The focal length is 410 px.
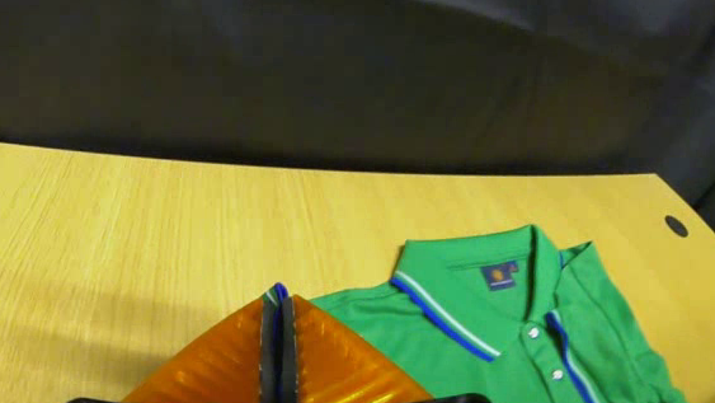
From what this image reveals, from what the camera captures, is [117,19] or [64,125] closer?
[117,19]

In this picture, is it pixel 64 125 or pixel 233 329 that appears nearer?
pixel 233 329

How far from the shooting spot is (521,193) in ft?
1.339

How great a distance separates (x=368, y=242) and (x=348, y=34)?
17.1cm

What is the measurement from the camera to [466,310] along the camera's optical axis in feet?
0.851

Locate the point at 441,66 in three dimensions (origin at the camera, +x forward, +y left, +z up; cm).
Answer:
(31.0, -7.2, 12.1)

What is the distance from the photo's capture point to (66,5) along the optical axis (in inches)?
7.49

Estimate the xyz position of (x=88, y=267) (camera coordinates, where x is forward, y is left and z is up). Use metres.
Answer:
(0.201, 0.156, -0.052)

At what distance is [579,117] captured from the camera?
40.7 cm

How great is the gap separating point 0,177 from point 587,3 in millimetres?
538

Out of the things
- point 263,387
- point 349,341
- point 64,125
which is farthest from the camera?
point 64,125

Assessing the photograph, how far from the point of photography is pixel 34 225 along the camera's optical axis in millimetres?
205

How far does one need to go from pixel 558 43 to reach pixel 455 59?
0.118 metres

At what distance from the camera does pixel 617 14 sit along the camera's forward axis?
322mm

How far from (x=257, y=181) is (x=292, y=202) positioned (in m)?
0.036

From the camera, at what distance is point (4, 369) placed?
0.419ft

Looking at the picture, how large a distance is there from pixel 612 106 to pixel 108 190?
53.6 cm

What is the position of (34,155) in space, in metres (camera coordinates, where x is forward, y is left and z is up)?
(0.249, 0.256, 0.032)

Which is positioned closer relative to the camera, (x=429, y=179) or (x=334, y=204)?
(x=334, y=204)

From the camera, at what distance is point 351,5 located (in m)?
0.253

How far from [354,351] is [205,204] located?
200 mm

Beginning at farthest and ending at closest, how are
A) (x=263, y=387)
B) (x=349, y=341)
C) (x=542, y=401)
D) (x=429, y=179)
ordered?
(x=429, y=179)
(x=542, y=401)
(x=349, y=341)
(x=263, y=387)

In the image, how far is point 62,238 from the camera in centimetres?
20.8
